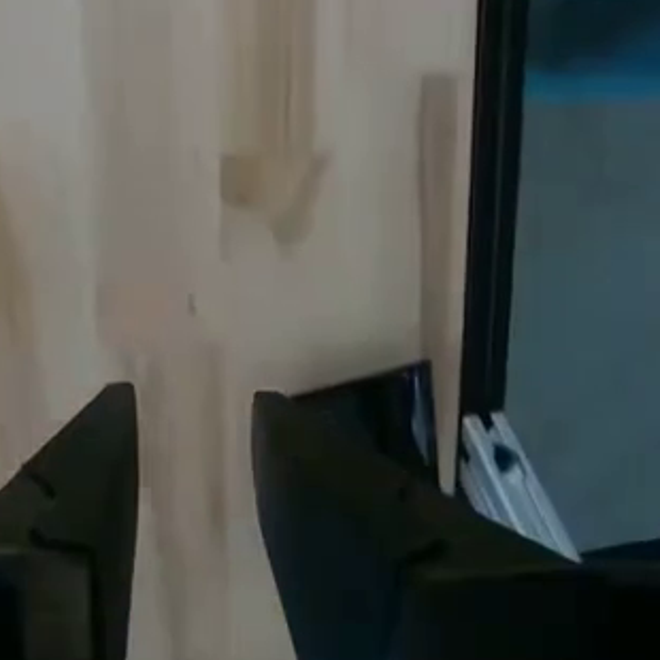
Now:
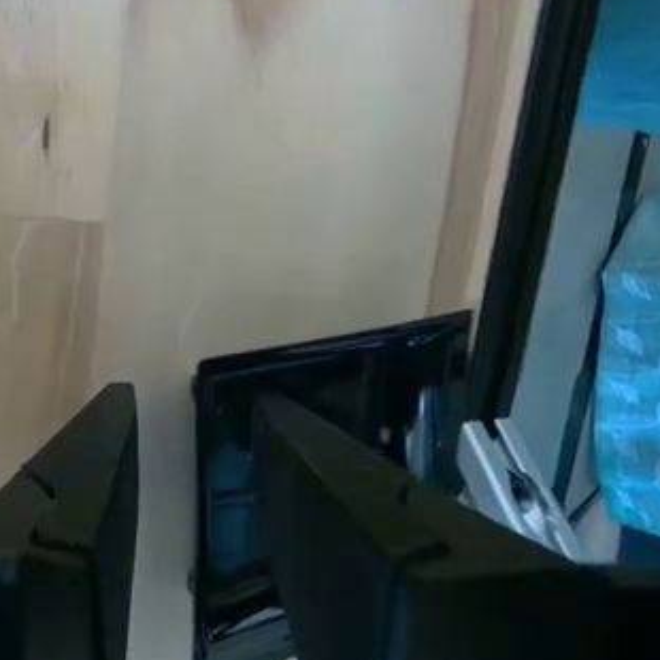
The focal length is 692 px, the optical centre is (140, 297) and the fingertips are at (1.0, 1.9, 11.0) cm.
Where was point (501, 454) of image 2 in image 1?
[494, 439]
